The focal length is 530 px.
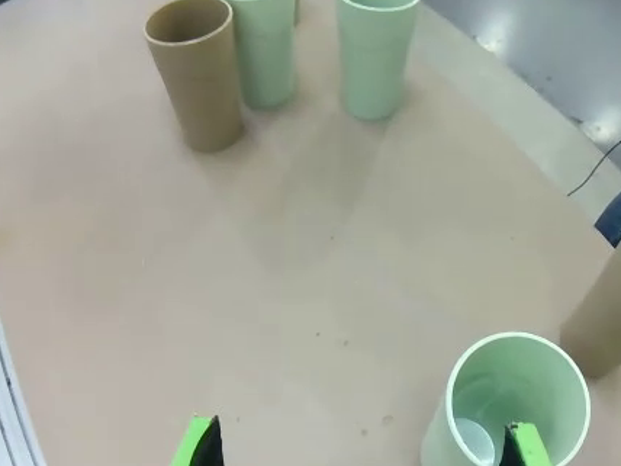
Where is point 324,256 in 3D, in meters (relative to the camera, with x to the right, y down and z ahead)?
(0.013, 0.023, 0.512)

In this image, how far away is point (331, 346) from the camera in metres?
0.46

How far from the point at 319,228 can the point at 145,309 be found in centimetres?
19.2

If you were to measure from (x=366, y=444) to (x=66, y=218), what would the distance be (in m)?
0.40

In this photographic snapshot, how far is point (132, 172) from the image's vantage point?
58.1 cm

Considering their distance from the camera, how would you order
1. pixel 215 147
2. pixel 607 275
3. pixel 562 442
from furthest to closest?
pixel 215 147
pixel 607 275
pixel 562 442

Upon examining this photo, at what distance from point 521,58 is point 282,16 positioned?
1900 mm

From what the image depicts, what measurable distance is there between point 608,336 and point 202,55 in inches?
17.09

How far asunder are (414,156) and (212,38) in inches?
10.17

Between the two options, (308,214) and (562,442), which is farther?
(308,214)

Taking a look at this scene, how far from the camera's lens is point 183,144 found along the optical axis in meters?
0.60

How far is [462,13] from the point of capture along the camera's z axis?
225.5cm

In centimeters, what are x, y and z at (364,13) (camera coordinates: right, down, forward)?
(5.1, -21.4, 47.7)

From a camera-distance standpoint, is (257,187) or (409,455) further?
(257,187)

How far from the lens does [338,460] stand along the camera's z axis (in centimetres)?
40.5

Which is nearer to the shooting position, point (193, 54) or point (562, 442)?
point (562, 442)

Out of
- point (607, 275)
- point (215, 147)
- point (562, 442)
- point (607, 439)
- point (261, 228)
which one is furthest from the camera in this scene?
point (215, 147)

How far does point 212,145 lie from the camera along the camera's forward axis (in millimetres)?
582

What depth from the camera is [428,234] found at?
1.714ft

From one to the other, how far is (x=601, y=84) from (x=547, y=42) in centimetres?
32.6

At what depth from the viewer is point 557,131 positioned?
6.022 ft

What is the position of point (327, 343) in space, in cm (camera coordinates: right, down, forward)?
(1.5, 9.9, 46.2)

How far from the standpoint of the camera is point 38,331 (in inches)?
18.74
